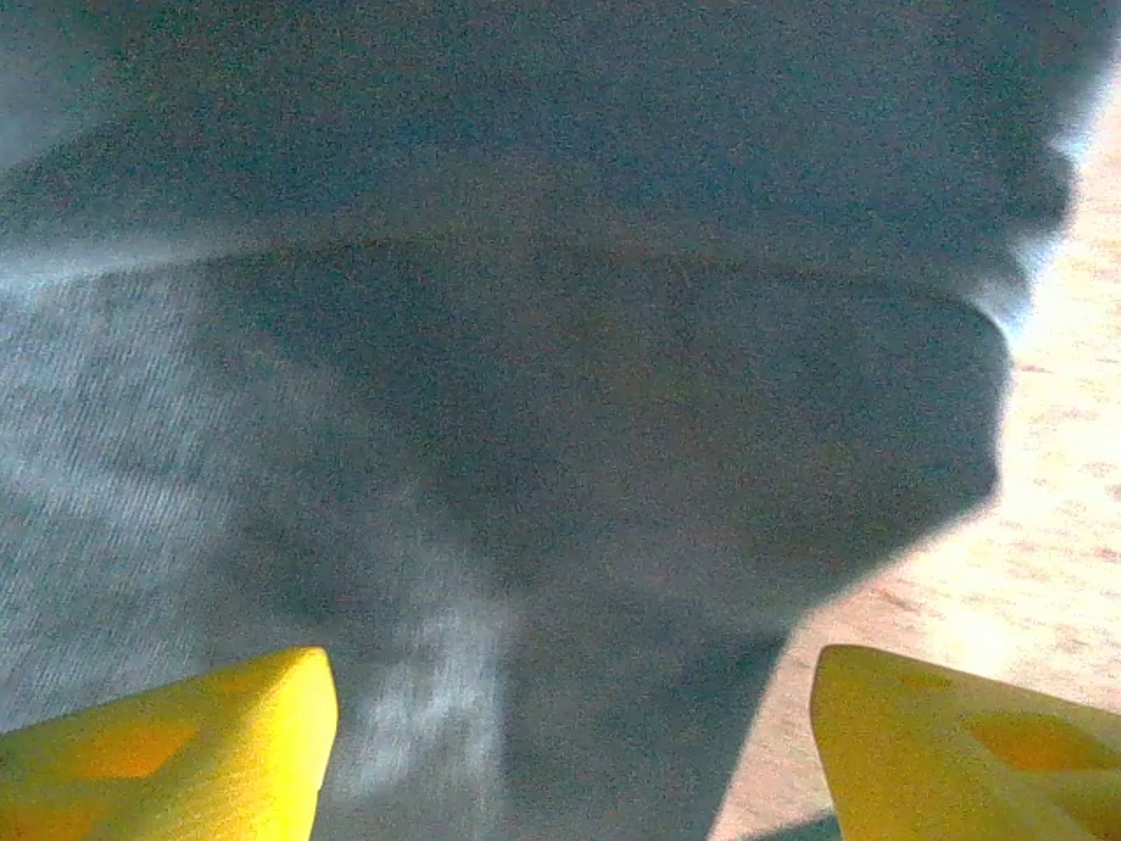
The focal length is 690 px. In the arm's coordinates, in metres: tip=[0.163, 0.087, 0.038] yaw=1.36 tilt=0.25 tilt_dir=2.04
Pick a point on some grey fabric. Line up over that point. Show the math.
Grey fabric: at (452, 389)
Where the gripper would land: (530, 548)
Gap right in the image ≈ -0.013 m
Gap up in the image ≈ 0.031 m
Image right, in the arm's axes = (cos(yaw), sin(yaw)) = (cos(1.36), sin(1.36)) = (0.209, 0.978)
Image up, in the arm's axes = (-sin(yaw), cos(yaw)) = (-0.978, 0.209)
Move = gap right × image right + gap up × image up = -0.013 × (0.209, 0.978) + 0.031 × (-0.978, 0.209) = (-0.033, -0.006) m
Target = tip + move = (0.163, 0.087) + (-0.033, -0.006) = (0.130, 0.081) m
Length of the move = √((-0.033)² + (-0.006)²) = 0.034 m
Lined up before moving (within 0.02 m)? 0.034 ≥ 0.02, so no
